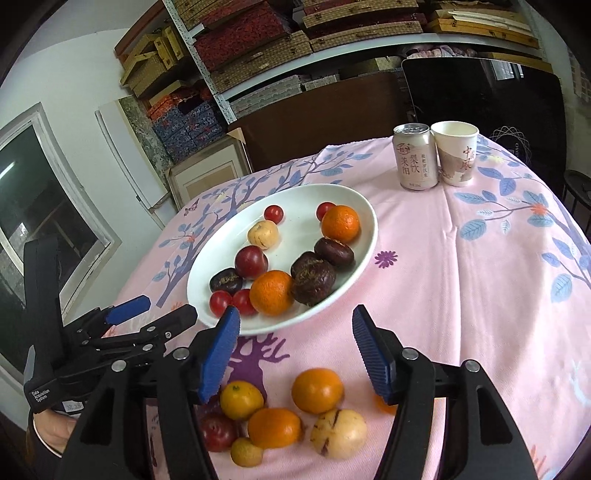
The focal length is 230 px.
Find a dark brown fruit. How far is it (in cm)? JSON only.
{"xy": [313, 284], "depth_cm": 18.2}
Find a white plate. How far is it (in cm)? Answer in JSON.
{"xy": [300, 232], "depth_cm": 31.8}
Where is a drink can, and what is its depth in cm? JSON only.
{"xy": [415, 152], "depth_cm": 25.3}
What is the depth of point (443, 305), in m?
0.168
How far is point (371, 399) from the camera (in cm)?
14.1
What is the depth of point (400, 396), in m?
0.061
